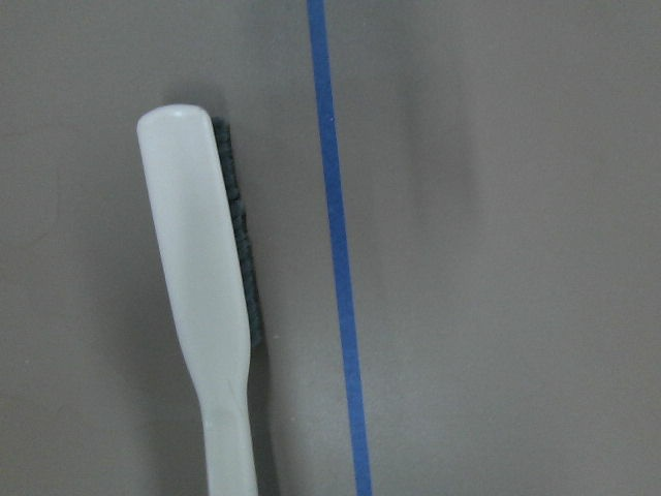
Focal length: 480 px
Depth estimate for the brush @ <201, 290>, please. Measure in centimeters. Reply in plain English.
The estimated depth of the brush @ <201, 290> from the camera is 25 cm.
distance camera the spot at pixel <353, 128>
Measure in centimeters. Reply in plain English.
The distance between the lens and the spot at pixel <353, 128> is 29 cm.
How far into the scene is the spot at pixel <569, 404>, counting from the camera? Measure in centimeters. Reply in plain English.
Looking through the camera, the spot at pixel <569, 404> is about 30 cm away.
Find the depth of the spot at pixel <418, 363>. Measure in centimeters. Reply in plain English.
Seen from the camera, the spot at pixel <418, 363> lies at a depth of 30 cm.
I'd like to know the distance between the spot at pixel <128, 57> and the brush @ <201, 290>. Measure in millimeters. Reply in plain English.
The estimated distance from the brush @ <201, 290> to the spot at pixel <128, 57> is 153 mm.
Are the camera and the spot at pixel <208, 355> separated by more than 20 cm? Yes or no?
Yes
